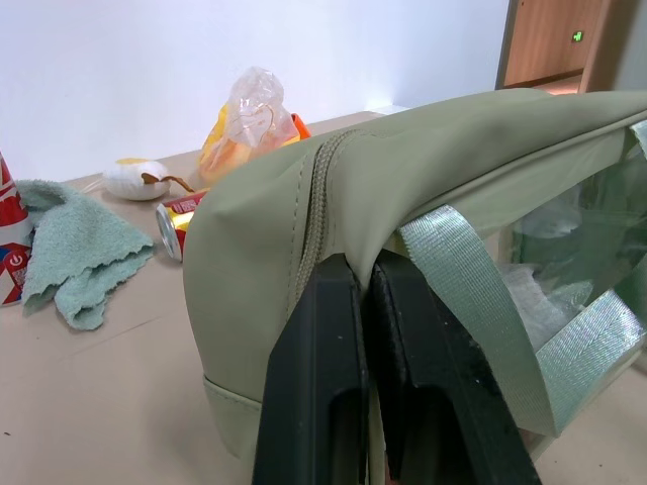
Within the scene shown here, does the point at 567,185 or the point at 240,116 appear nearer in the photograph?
the point at 567,185

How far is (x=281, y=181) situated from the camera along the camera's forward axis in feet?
0.380

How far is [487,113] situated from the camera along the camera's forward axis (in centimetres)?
12.1

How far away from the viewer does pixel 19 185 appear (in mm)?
324

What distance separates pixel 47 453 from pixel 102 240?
0.180m

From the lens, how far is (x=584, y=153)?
0.465 ft

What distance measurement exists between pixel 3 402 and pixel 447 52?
1026mm

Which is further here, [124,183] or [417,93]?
[417,93]

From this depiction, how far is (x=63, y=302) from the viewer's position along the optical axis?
0.961 ft

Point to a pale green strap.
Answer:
(475,324)

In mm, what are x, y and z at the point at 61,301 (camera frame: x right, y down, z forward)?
(-197, 43, 294)

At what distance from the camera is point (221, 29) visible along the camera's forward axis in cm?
61.3

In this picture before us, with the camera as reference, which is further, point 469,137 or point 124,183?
point 124,183

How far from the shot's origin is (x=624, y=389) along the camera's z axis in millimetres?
228

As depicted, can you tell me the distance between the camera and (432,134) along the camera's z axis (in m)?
0.114

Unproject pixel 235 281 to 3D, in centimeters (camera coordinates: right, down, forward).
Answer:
(-2.9, 1.2, 13.0)

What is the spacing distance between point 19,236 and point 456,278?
33.7 centimetres

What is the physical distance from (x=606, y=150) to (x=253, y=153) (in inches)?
11.43
